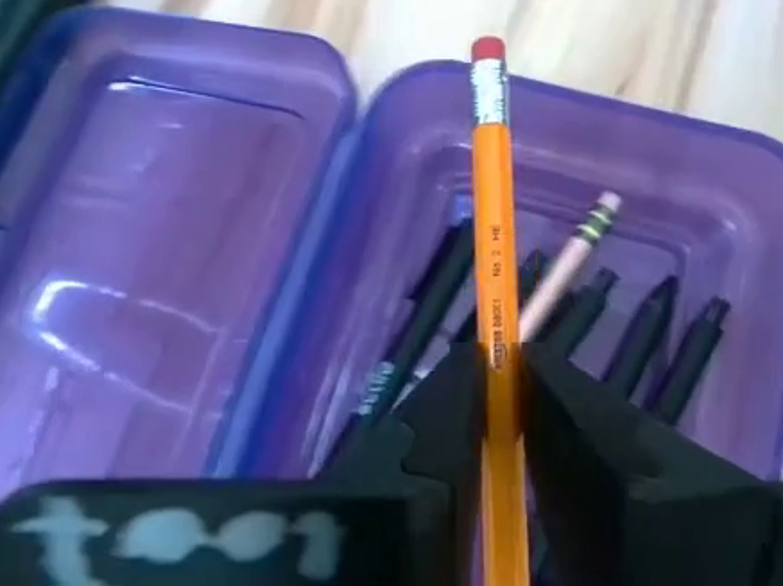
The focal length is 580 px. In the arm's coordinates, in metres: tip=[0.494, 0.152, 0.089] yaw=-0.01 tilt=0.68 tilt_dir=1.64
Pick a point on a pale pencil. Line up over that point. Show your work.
Pale pencil: at (567, 264)
Spot straight below the gripper: (503, 410)
Error right in the image ≈ 0.022 m
Error up in the image ≈ 0.044 m
Image right, in the arm's axes = (cos(yaw), sin(yaw)) = (cos(-0.01), sin(-0.01)) = (1.000, -0.010)
Image up, in the arm's axes = (-sin(yaw), cos(yaw)) = (0.010, 1.000)
Move = error right * image right + error up * image up = 0.022 * (1.000, -0.010) + 0.044 * (0.010, 1.000) = (0.022, 0.044) m
New position = tip + move = (0.494, 0.152) + (0.022, 0.044) = (0.516, 0.196) m
Distance to move = sqrt(0.022^2 + 0.044^2) = 0.049 m
Lined up already (within 0.02 m)? 0.049 >= 0.02, so no
